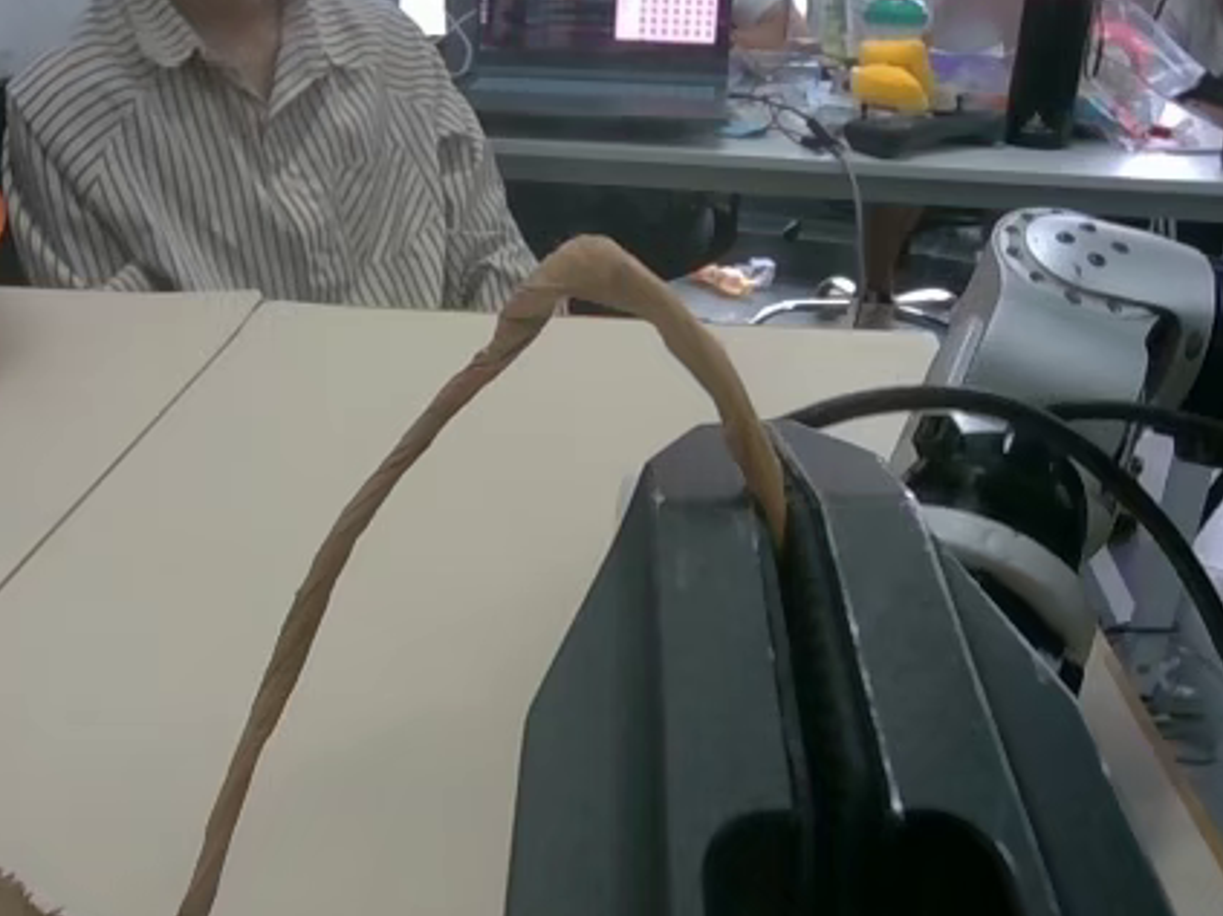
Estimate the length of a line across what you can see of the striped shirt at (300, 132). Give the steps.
Real size ~ 41.4 cm
Edges: (11, 115), (484, 143)
Size in pixels = sqrt((484 - 11)**2 + (143 - 115)**2) = 474 px
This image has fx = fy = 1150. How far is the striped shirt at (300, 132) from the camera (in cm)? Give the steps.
Distance from the camera = focal length * real size / size in pixels = 1150 * 41.4 / 474 = 100.4 cm
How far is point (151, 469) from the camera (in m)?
0.536
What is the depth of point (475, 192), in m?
1.117
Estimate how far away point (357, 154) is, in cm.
102.0
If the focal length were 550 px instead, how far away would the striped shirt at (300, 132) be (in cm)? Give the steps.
Distance from the camera = focal length * real size / size in pixels = 550 * 41.4 / 474 = 48.0 cm
